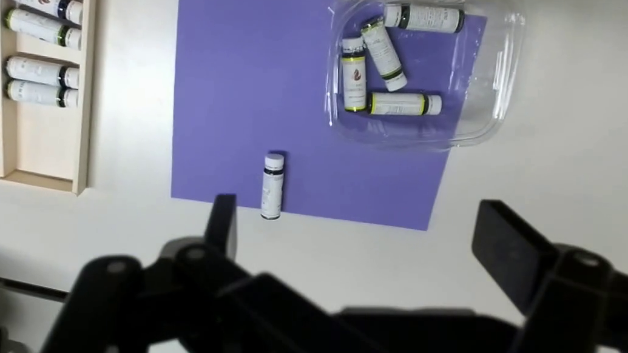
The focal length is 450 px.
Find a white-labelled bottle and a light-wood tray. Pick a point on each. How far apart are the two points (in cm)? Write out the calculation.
White-labelled bottle: at (273, 188), depth ≈ 53.2 cm
Light-wood tray: at (85, 124), depth ≈ 51.7 cm
Offset in the image plane ≈ 23.0 cm
Depth offset = 53.2 - 51.7 = 1.5 cm
Distance = √(offset in the image plane² + depth offset²) = √(23.0² + 1.5²) = 23.0 cm
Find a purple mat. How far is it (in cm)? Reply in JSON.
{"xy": [248, 76], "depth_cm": 50.3}
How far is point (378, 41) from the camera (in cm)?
47.1
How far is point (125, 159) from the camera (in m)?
0.542
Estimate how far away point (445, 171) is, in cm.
54.2
